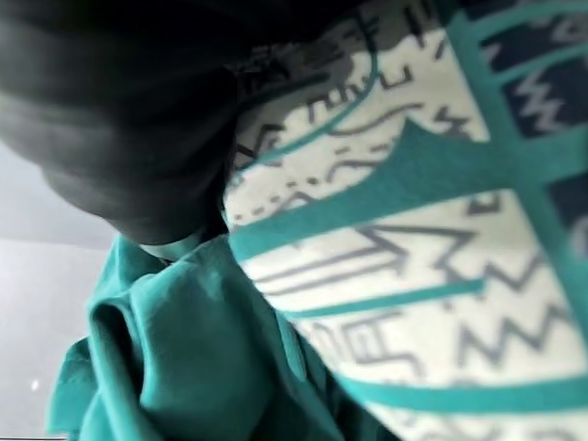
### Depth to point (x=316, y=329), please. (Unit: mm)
That's 66 millimetres.

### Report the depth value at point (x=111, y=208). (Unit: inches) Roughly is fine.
Approximately 3 inches.

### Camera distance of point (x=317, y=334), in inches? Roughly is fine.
About 3 inches from the camera.

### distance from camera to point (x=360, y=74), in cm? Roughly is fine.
Somewhere near 6 centimetres.

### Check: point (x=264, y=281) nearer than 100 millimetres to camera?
yes

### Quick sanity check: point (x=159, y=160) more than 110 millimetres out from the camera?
no

